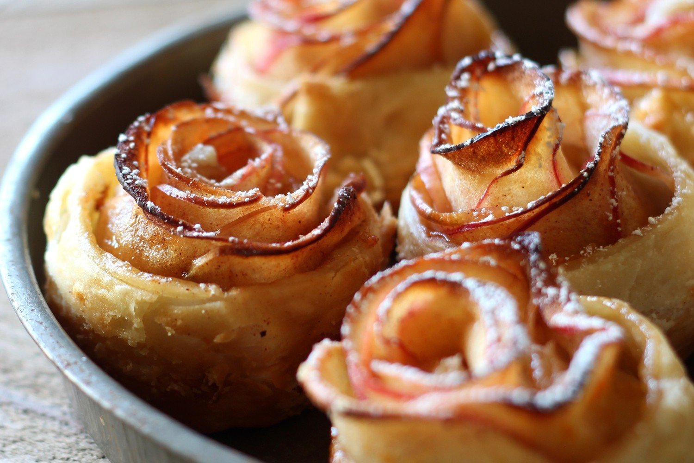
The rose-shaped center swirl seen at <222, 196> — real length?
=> 5.2 cm.
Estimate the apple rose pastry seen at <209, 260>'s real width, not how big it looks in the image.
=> 7.3 cm.
